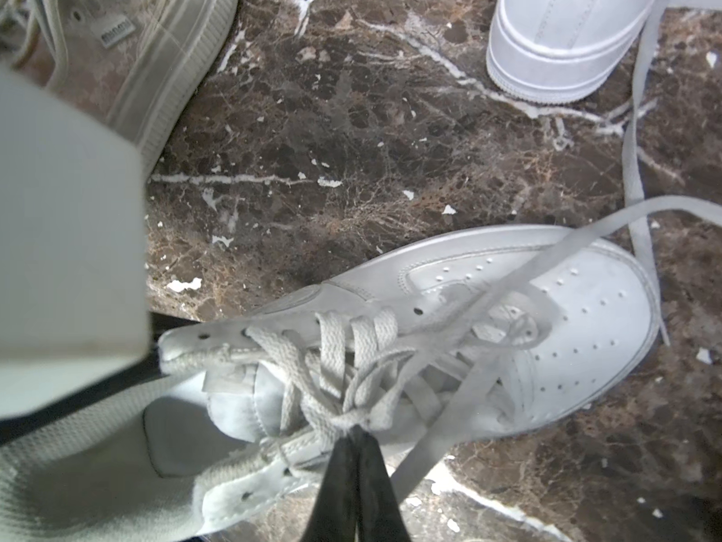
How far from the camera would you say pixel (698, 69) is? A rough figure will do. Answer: 7 inches.
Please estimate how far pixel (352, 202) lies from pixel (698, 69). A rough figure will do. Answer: 8 inches.
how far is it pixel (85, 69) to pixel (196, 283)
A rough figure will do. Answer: 6 inches.
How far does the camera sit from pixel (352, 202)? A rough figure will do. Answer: 8 inches.
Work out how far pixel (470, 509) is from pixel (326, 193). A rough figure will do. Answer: 8 inches.
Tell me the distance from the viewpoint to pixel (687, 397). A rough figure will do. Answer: 6 inches.
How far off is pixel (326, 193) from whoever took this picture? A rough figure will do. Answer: 9 inches.
